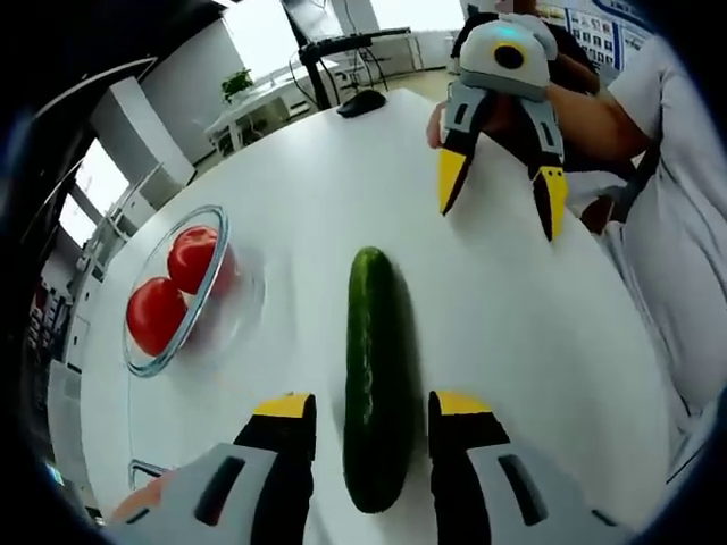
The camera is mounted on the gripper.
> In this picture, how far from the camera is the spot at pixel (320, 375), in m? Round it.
roughly 0.14 metres
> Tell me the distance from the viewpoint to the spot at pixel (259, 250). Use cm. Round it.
roughly 22 centimetres
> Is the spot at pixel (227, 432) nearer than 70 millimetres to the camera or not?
no
